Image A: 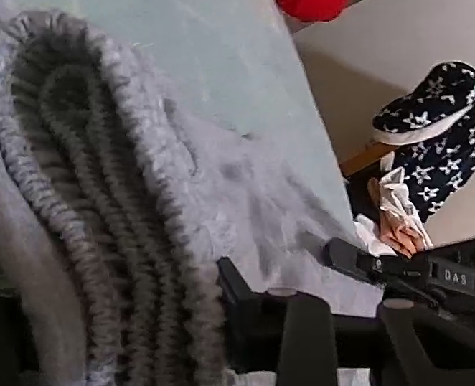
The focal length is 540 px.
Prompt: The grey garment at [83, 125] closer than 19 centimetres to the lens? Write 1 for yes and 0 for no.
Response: 1

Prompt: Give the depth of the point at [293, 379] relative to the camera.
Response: 7.5 centimetres

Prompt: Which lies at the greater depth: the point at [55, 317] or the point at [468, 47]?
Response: The point at [468, 47]

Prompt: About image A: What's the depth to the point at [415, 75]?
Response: 189.5 centimetres

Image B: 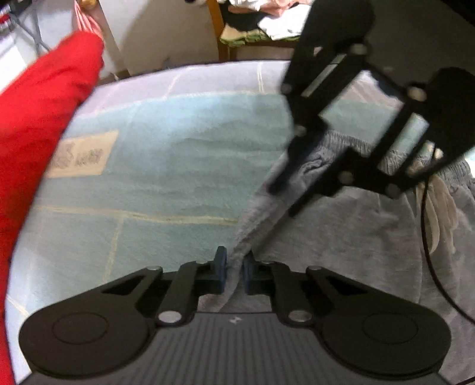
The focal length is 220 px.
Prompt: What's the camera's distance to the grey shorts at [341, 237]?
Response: 15.6 centimetres

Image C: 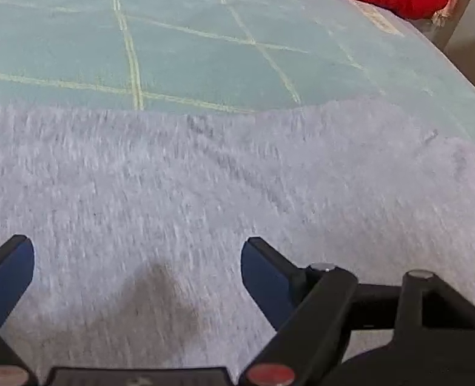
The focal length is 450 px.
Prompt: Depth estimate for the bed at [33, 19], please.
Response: 36.5 centimetres

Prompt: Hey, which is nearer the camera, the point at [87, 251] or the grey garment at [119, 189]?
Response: The point at [87, 251]

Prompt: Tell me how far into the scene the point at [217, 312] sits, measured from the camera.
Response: 22.1 centimetres

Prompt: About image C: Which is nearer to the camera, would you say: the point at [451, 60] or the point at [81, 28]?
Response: The point at [81, 28]

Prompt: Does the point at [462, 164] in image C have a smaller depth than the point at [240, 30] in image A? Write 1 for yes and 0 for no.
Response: 1

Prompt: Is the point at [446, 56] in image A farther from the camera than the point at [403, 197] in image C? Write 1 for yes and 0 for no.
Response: 1

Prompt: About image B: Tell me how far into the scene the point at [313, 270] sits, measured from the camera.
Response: 8.9 centimetres

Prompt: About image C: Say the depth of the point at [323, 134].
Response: 37.3 centimetres

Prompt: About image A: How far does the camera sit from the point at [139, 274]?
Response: 11.4 centimetres

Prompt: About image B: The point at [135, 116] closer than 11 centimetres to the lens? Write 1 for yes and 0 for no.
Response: 0

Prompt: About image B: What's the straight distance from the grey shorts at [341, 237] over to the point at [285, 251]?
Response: 4.8 centimetres

